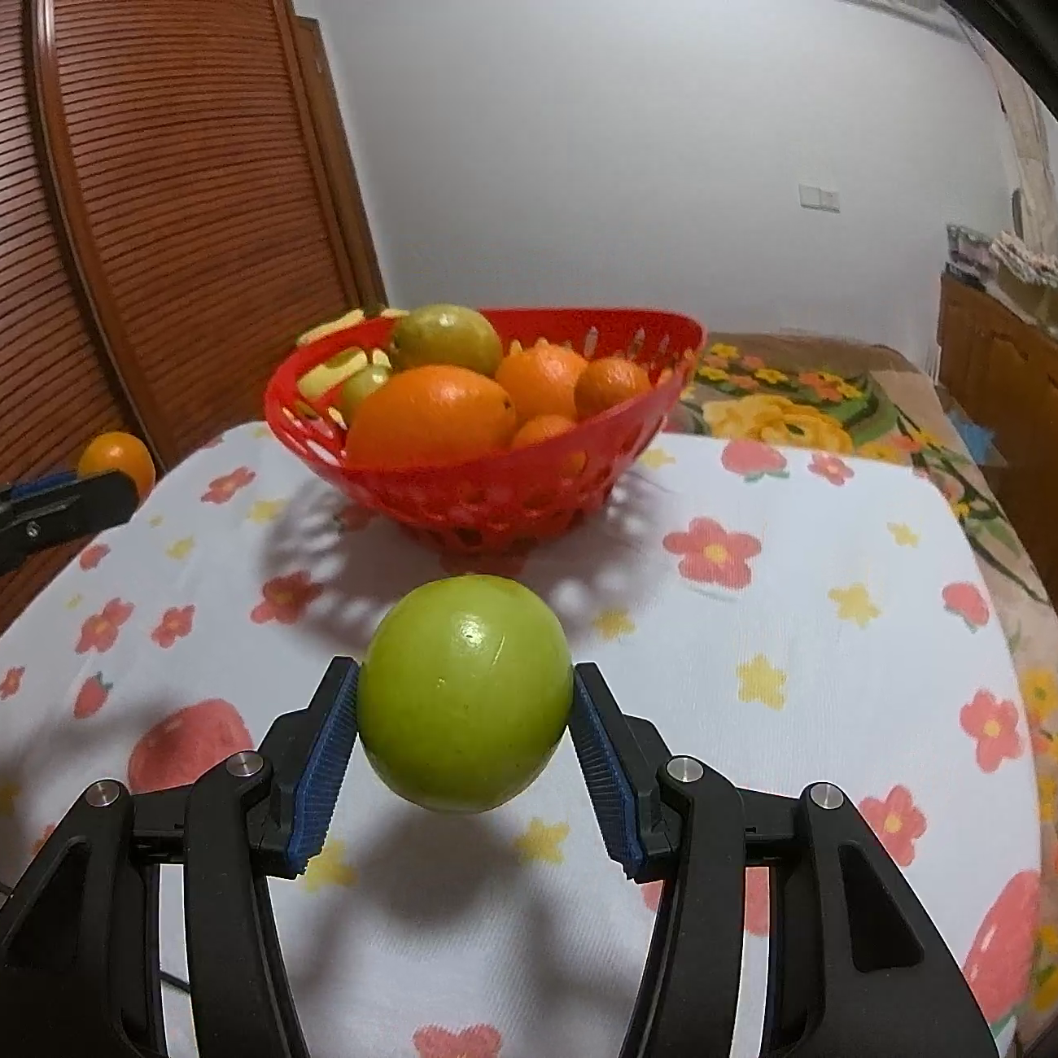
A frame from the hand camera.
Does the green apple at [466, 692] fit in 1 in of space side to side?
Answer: Nope.
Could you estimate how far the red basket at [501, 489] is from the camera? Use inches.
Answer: 7.8
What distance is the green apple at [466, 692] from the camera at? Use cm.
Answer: 9.7
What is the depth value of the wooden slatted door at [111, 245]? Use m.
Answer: 0.602
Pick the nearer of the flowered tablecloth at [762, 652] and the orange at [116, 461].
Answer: orange
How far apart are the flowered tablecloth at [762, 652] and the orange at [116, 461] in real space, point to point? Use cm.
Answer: 26.8
